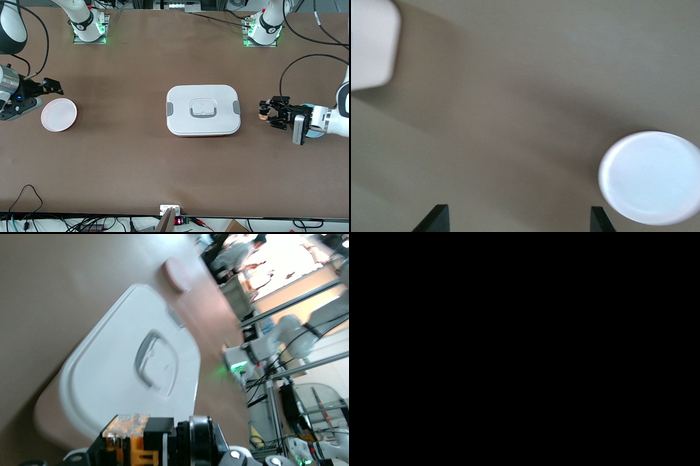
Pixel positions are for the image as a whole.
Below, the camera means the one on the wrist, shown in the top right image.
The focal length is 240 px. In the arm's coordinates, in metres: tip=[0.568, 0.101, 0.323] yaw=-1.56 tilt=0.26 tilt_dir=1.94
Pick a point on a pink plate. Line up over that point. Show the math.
Pink plate: pixel (655, 177)
Where the gripper would land: (570, 121)
Error right in the image: about 0.162 m
Error up in the image: about -0.103 m
Image right, in the arm's axes = (cos(yaw), sin(yaw)) = (cos(-1.56), sin(-1.56)) = (0.011, -1.000)
Image up, in the arm's axes = (-sin(yaw), cos(yaw)) = (1.000, 0.011)
Move = error right * image right + error up * image up = 0.162 * (0.011, -1.000) + (-0.103) * (1.000, 0.011) = (-0.101, -0.163) m
New position = tip + move = (0.568, 0.101) + (-0.101, -0.163) = (0.467, -0.062) m
Length of the move = sqrt((-0.101)^2 + (-0.163)^2) = 0.192 m
Lined up to begin with (within 0.02 m)? 0.192 >= 0.02, so no
